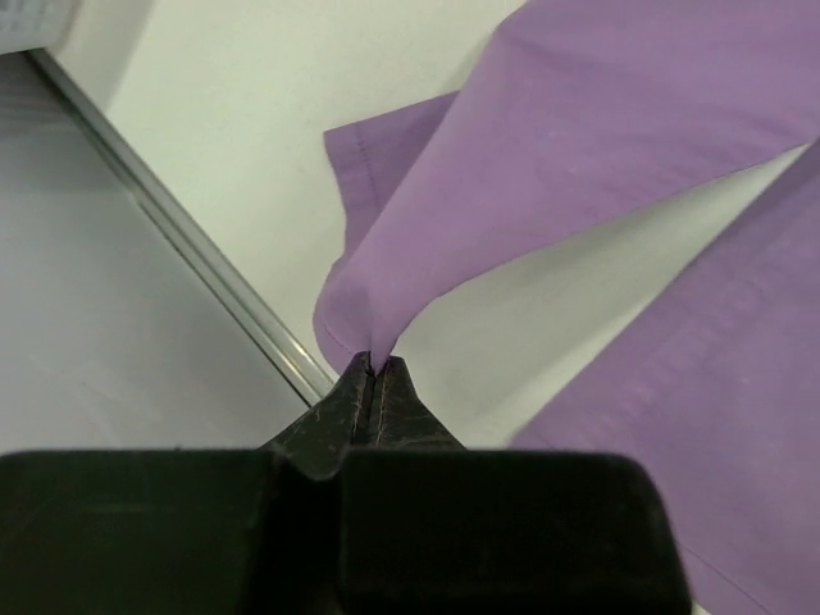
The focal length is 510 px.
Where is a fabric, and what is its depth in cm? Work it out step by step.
Pixel: (598, 108)
Opposite edges: (496, 33), (594, 223)
Apparent size = sqrt((594 - 496)**2 + (223 - 33)**2) = 214 px
Physical size ~ 8.7 cm
Depth = focal length * physical size / apparent size = 510 * 8.7 / 214 = 20.7 cm
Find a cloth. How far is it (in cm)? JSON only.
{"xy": [577, 127], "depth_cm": 20.0}
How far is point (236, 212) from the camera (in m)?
0.28
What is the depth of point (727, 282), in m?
0.20
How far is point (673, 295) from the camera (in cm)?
20.9
